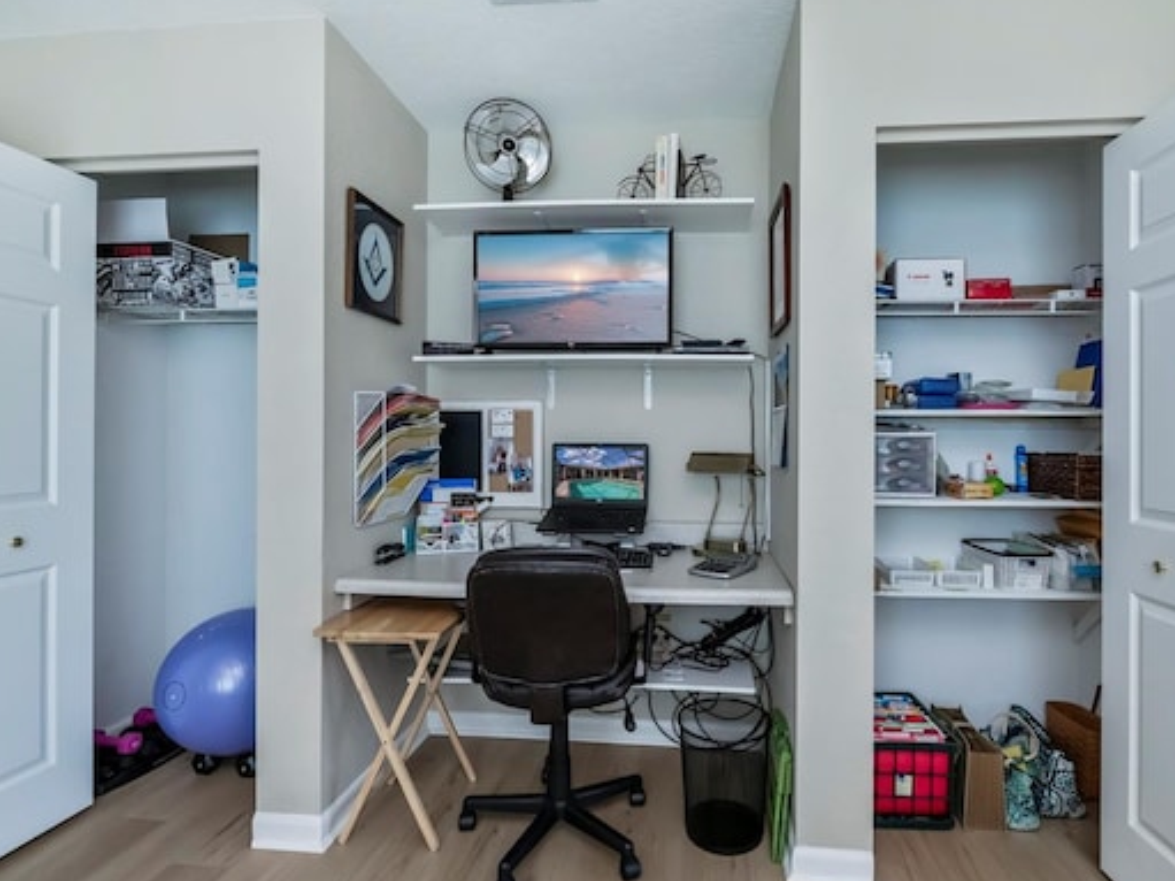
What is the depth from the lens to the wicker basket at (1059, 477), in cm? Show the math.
Edge pixels: (1027, 476), (1101, 477)
Actual size across the line of sight: about 25.7 cm
Apparent size = sqrt((1101 - 1027)^2 + (477 - 476)^2) = 74 px
Focal length: about 660 px
Distance from the camera = focal length * actual size / apparent size = 660 * 25.7 / 74 = 229.2 cm
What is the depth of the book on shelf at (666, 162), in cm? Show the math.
Edge pixels: (668, 133), (667, 200)
Actual size across the line of sight: about 25.3 cm
Apparent size = sqrt((668 - 667)^2 + (200 - 133)^2) = 67 px
Distance from the camera = focal length * actual size / apparent size = 660 * 25.3 / 67 = 249.2 cm
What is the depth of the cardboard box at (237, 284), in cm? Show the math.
Edge pixels: (233, 258), (233, 310)
Actual size across the line of sight: about 20.9 cm
Apparent size = 310 - 258 = 52 px
Distance from the camera = focal length * actual size / apparent size = 660 * 20.9 / 52 = 265.3 cm
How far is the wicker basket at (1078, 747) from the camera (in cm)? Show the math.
Edge pixels: (1084, 707), (1084, 800)
Actual size across the line of sight: about 33.8 cm
Apparent size = 800 - 707 = 93 px
Distance from the camera = focal length * actual size / apparent size = 660 * 33.8 / 93 = 239.9 cm
